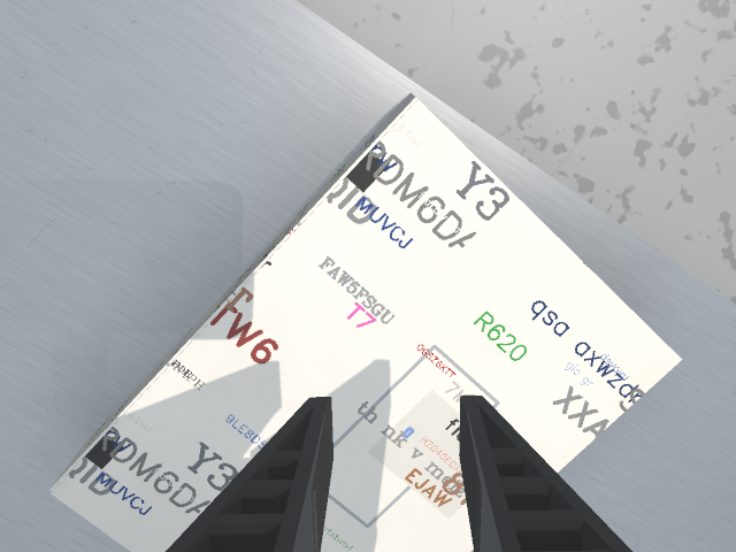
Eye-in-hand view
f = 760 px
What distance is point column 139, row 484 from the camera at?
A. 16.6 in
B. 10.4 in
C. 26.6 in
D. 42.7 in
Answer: B.
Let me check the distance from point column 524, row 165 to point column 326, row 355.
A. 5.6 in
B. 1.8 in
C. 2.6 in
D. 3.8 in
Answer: D.
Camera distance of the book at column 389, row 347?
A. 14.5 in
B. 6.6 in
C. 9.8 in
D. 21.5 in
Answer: C.
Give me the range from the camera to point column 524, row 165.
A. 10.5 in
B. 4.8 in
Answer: A.
